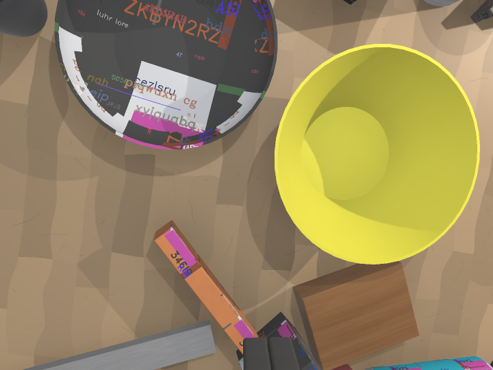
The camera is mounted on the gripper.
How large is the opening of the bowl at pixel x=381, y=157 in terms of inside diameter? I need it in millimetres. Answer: 166
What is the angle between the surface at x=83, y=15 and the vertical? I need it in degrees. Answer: 45
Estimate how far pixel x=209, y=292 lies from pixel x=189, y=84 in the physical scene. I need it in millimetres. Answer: 178
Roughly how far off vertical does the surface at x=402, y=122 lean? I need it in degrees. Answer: 31
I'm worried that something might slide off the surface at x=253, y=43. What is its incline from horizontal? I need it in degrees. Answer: 42
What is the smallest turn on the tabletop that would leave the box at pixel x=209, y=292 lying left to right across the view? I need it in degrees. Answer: 55
